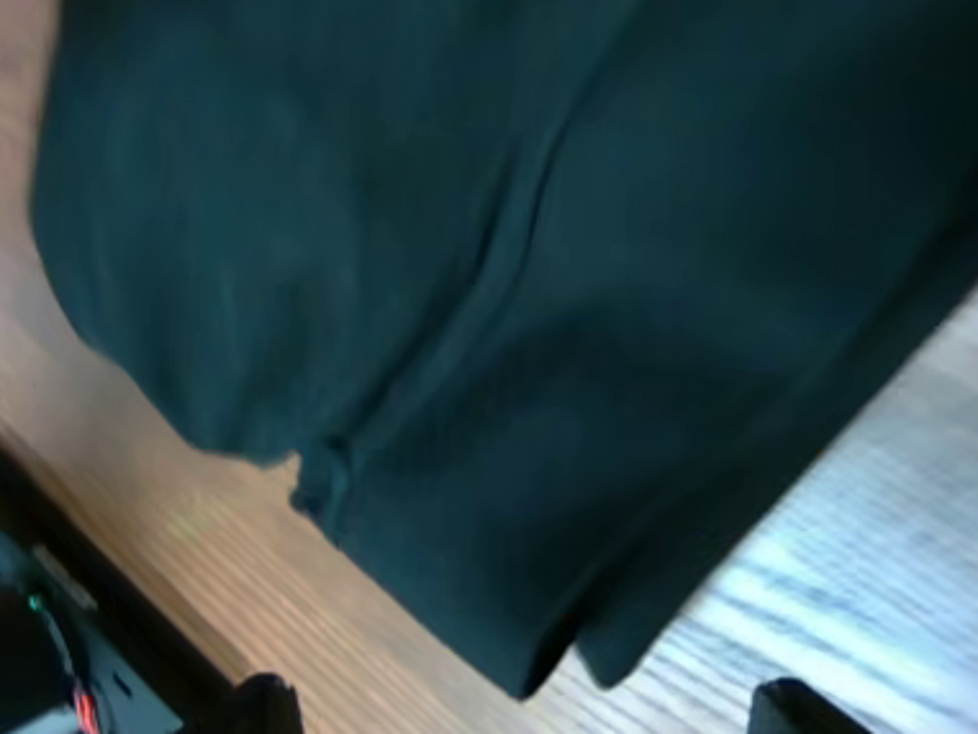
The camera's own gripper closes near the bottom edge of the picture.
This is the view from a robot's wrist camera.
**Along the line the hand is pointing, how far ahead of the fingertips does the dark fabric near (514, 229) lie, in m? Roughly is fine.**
0.13 m

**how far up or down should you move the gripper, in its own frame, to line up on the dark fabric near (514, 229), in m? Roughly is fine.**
0.03 m up

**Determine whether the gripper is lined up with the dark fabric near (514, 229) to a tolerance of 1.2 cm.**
no

